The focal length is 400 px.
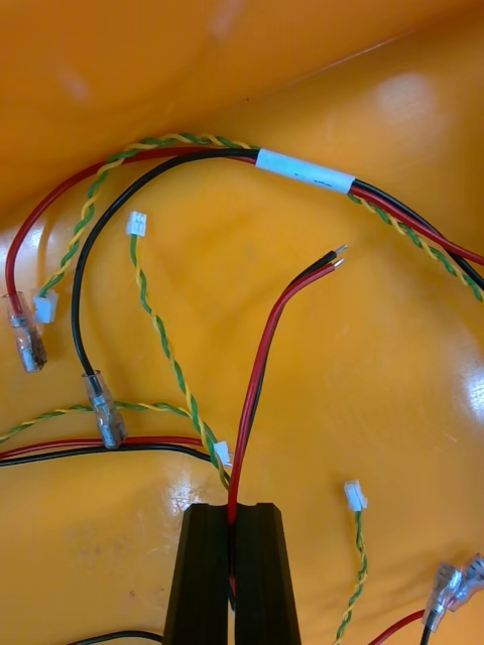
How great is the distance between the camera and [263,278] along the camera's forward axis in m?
0.108

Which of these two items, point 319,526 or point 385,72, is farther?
point 319,526

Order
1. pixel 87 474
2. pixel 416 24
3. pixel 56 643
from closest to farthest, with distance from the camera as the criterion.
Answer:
pixel 416 24 < pixel 87 474 < pixel 56 643

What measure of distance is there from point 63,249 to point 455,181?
10.4 centimetres

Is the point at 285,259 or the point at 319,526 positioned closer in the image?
the point at 285,259

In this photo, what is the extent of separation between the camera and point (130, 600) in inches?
5.57

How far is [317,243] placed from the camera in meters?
0.106

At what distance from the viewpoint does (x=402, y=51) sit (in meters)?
0.094

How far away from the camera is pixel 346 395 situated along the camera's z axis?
0.120 metres

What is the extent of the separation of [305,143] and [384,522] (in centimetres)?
12.4

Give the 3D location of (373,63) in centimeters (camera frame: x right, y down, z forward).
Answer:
(3.4, -6.2, 9.4)

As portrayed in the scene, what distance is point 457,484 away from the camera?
0.431ft

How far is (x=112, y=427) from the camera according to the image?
10.9 centimetres

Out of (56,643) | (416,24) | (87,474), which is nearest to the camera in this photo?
(416,24)

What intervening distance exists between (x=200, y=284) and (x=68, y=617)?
5.22 inches

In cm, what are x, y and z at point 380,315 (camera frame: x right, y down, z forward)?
(4.2, -0.2, 11.3)

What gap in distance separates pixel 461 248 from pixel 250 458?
85 mm

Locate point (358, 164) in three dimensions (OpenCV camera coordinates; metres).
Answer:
(0.032, -0.040, 0.101)

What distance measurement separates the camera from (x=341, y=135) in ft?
0.323

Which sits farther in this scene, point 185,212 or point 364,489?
point 364,489

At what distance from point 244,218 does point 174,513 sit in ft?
0.318

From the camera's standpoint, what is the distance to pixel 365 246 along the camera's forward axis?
0.350 ft

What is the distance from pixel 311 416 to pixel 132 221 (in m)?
0.076
